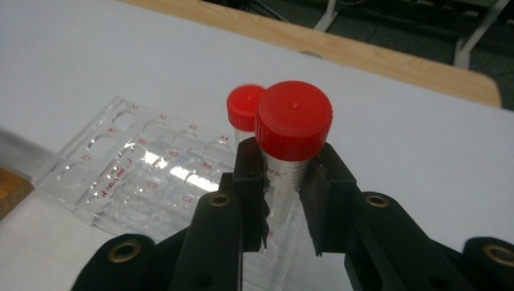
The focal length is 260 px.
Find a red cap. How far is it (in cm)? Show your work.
Position in the image: (293, 115)
Edges: (293, 81), (293, 160)
Size in the image = 160 - 81 = 79 px
True size ≈ 2.3 cm
Distance = focal length · true size / size in the image = 260 · 2.3 / 79 = 7.6 cm
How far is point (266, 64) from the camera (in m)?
0.34
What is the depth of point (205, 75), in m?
0.32
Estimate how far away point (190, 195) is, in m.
0.15
